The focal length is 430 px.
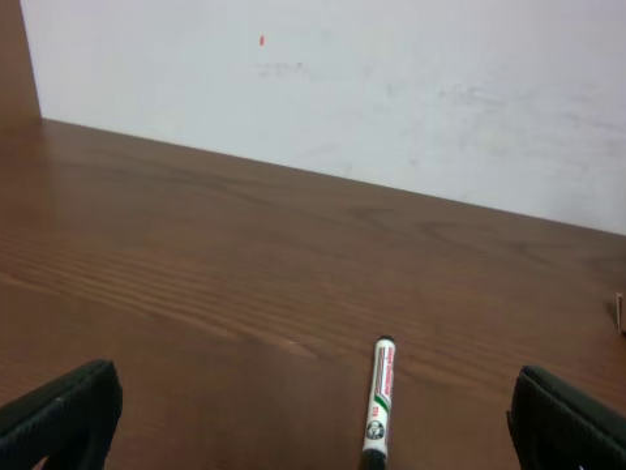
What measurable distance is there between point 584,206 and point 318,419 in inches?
19.46

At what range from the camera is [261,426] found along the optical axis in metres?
0.272

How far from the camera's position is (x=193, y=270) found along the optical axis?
407 mm

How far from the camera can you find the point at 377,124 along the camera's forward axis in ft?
1.935

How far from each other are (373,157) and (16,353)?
1.561 ft

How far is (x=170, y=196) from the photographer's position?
53.5 centimetres

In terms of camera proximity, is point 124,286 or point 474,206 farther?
point 474,206

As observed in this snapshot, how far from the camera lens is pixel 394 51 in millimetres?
539

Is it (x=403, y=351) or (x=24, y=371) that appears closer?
(x=24, y=371)

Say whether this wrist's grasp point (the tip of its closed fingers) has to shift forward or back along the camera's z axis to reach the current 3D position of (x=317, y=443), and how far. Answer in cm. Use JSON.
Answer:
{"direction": "forward", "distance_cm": 17.0}

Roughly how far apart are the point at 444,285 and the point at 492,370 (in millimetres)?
110

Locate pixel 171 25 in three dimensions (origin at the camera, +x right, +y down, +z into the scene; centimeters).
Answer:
(-20.1, -29.7, 59.9)

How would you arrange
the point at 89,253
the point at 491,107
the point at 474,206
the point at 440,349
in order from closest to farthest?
the point at 440,349
the point at 89,253
the point at 491,107
the point at 474,206

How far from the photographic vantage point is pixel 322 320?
0.365 m

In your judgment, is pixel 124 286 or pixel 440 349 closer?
pixel 440 349

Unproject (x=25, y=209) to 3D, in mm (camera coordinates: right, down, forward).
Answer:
(-322, -28, 471)

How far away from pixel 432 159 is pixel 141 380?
463 millimetres

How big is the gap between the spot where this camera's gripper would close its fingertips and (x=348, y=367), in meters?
0.239

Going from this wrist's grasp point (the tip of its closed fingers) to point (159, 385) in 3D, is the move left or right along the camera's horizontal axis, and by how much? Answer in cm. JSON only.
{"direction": "left", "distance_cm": 10.4}

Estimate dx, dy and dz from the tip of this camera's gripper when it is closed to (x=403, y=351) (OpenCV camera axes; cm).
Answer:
(7.4, 6.1, 24.9)

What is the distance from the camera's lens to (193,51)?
60.9cm

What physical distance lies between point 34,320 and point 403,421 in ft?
0.947

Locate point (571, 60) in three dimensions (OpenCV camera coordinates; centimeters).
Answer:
(30.5, -20.5, 49.4)

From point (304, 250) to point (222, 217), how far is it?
4.43 inches

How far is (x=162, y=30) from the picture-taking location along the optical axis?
607mm

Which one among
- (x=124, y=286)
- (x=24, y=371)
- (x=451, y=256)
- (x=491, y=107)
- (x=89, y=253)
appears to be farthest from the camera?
(x=491, y=107)

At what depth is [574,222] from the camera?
0.584m
